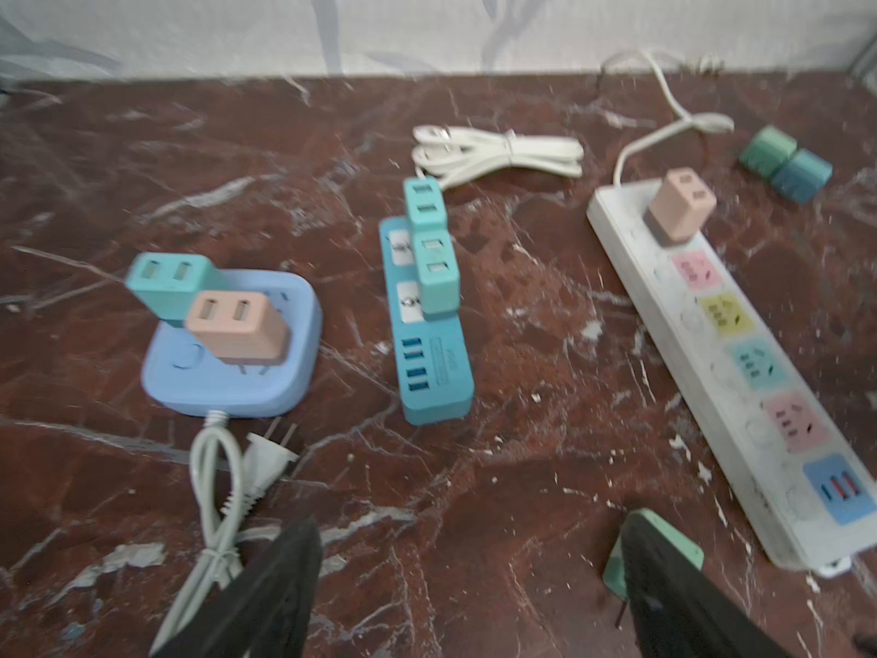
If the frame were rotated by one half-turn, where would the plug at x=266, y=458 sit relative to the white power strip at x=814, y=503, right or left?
Right
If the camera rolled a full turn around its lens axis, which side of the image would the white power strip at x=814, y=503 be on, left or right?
Right
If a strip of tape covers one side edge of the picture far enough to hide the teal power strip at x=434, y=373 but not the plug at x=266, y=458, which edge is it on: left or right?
Right
